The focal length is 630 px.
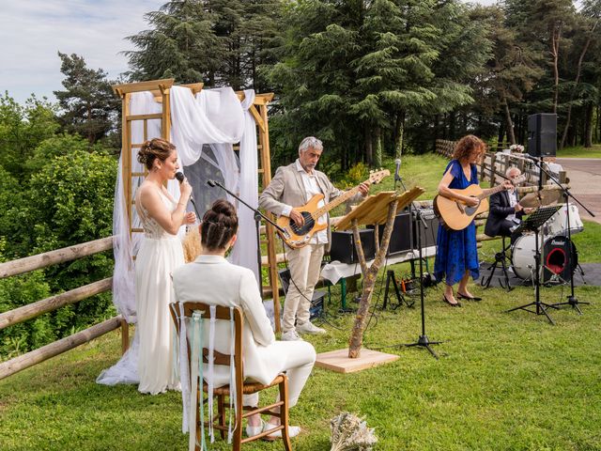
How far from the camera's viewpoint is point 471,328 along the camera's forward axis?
6.76m

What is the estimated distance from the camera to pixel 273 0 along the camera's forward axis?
39.2 m

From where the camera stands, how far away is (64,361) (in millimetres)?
6301

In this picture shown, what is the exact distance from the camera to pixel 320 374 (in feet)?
17.7

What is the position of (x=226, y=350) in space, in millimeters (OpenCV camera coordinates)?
(-410, 698, 3482)

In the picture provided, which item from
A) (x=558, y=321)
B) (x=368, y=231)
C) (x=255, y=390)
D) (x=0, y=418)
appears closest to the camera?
(x=255, y=390)

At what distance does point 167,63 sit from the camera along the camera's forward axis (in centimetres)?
3344

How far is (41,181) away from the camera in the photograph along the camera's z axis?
22625mm

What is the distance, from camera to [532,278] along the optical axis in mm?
8508

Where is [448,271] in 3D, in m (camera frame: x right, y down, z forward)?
(1.82, 0.56, 7.71)

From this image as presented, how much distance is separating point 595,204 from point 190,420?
16.2 m

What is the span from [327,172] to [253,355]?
30.4 metres

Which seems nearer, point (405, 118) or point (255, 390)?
point (255, 390)

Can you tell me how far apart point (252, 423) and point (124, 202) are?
8.94 feet

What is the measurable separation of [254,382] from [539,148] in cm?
920

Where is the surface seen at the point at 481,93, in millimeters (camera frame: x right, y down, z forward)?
(10748, -7845, 37188)

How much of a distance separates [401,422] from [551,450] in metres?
0.98

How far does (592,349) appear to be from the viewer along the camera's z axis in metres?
5.89

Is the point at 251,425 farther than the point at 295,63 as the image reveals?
No

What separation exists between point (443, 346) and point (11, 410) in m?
3.88

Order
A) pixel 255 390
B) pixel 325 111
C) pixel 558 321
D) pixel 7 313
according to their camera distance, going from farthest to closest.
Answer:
pixel 325 111
pixel 558 321
pixel 7 313
pixel 255 390

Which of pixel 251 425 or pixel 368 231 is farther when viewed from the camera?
pixel 368 231

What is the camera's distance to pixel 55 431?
14.5ft
